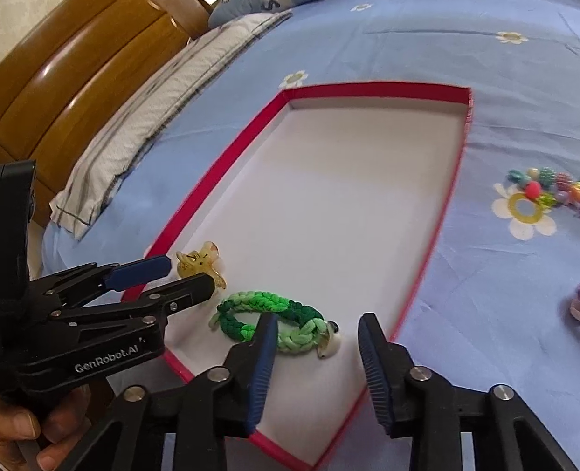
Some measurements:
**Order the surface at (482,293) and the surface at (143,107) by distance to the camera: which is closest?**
surface at (482,293)

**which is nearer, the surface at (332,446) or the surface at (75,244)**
surface at (332,446)

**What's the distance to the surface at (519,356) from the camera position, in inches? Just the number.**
3.9

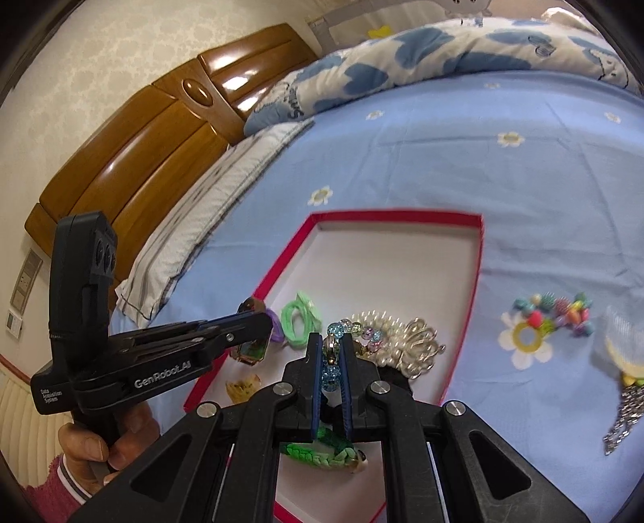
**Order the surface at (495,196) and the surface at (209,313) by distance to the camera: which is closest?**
surface at (495,196)

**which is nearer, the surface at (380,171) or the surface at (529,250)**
surface at (529,250)

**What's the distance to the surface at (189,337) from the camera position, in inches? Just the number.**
5.0

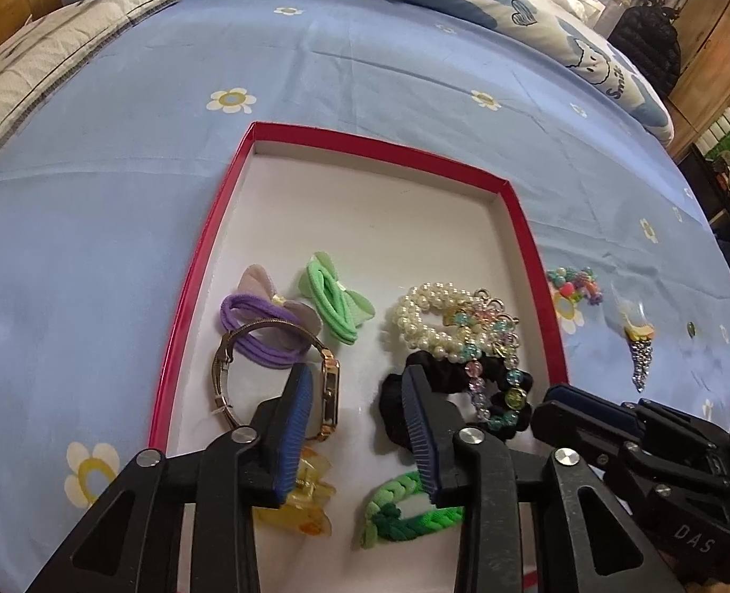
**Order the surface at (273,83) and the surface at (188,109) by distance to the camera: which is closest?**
surface at (188,109)

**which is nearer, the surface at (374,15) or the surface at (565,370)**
surface at (565,370)

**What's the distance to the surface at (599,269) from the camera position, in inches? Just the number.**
10.7

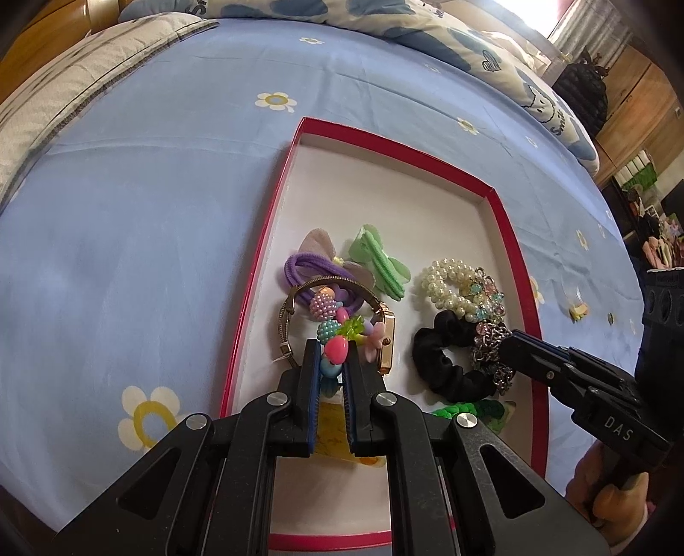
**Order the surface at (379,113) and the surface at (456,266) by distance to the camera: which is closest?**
surface at (456,266)

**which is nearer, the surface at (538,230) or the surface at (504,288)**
surface at (504,288)

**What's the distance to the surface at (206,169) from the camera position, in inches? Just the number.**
6.9

